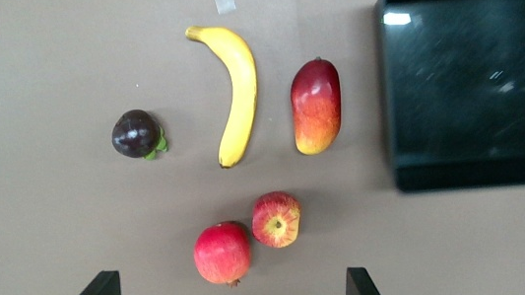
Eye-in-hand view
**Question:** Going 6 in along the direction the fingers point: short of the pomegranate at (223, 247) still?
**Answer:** yes

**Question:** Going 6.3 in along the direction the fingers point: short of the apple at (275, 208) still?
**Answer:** yes

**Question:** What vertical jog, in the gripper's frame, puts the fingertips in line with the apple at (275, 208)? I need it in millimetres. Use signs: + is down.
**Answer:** 61

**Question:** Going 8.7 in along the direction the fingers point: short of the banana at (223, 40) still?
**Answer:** yes

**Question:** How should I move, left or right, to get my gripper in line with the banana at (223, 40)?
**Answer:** left

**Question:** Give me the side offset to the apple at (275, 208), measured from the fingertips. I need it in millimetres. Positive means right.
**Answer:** 29

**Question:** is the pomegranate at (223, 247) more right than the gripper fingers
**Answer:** no

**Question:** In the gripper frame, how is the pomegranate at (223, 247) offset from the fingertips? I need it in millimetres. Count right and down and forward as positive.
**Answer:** -38, 111, 316

